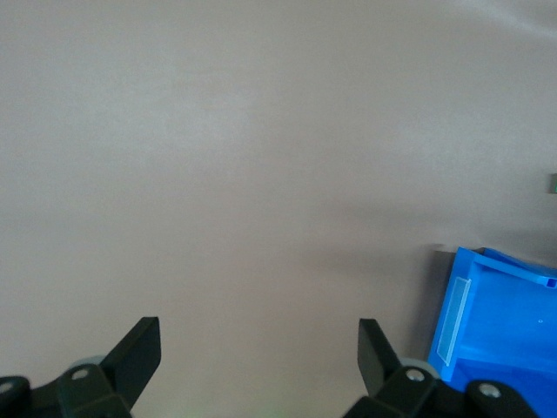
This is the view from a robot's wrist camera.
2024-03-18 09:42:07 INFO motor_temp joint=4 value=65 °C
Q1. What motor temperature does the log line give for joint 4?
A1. 65 °C

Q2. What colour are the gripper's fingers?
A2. The gripper's fingers are black.

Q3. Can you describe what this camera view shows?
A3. The view looks down on a plain, slightly shiny pale surface, with two dark gripper fingers reaching in from the bottom. A plastic bin is partly visible at the lower right. A tiny bit of something green shows at the right edge.

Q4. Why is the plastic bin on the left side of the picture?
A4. It's on the right side, not the left.

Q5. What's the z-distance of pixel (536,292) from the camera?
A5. about 57.8 centimetres

